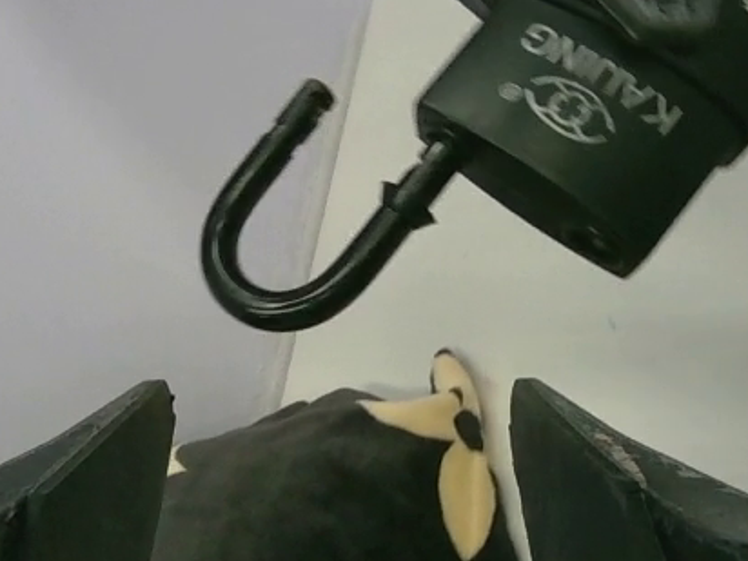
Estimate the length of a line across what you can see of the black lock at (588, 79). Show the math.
Real size ≈ 5.1 cm
Edge pixels: (498, 4), (707, 179)
Apparent size = √((707 − 498)² + (179 − 4)²) = 273 px
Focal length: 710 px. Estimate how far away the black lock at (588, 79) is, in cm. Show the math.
Distance = focal length × real size ÷ apparent size = 710 × 5.1 ÷ 273 = 13.3 cm
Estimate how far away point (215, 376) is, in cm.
70.9
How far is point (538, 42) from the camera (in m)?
0.129
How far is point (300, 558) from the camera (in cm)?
40.9
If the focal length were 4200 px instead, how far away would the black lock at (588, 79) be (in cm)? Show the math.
Distance = focal length × real size ÷ apparent size = 4200 × 5.1 ÷ 273 = 78.5 cm
